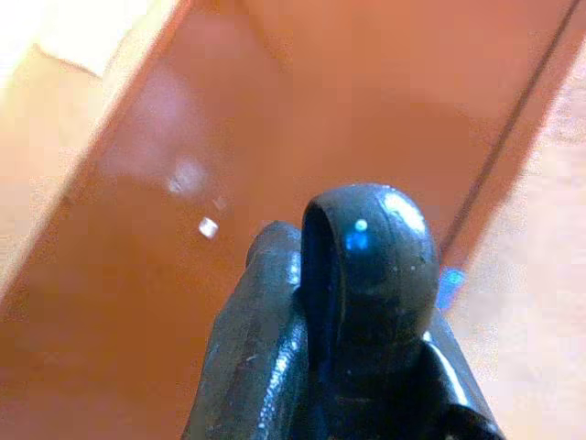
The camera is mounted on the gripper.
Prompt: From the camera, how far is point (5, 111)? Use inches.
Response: The depth is 35.7 inches.

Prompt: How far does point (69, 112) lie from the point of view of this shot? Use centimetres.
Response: It's roughly 88.4 centimetres from the lens.

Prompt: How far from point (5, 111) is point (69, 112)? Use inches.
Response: That's roughly 6.7 inches.

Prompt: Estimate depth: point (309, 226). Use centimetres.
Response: 6.2 centimetres, roughly.

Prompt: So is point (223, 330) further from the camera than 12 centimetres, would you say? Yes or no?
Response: no

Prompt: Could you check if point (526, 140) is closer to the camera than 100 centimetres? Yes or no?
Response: yes

